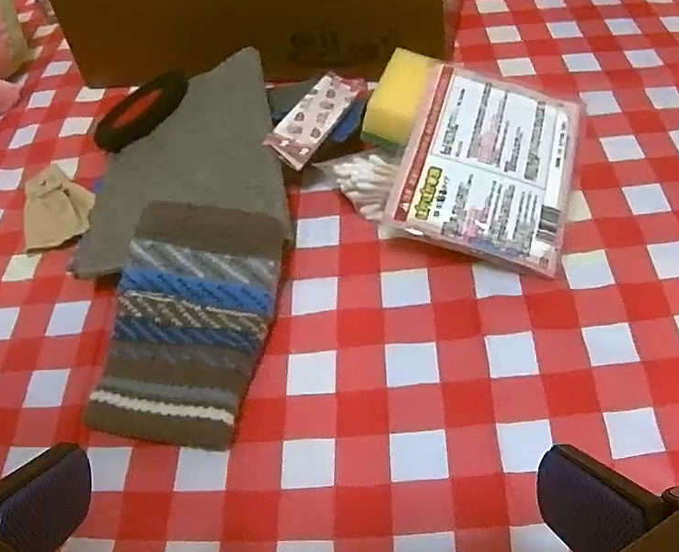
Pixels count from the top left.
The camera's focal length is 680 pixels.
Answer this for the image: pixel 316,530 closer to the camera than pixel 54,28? Yes.
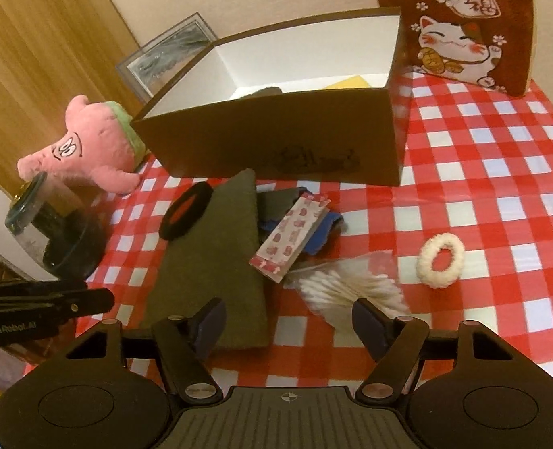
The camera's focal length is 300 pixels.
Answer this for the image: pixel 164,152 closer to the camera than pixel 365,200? No.
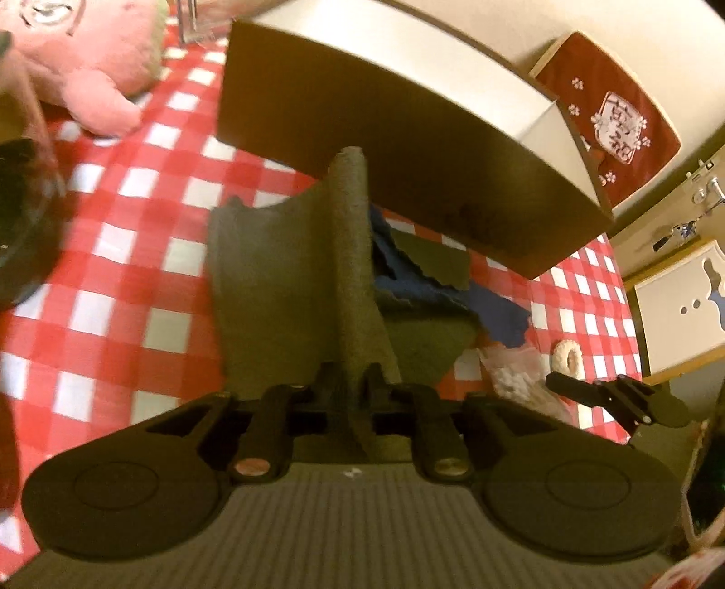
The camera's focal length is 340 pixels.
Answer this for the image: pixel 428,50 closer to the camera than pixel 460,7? Yes.
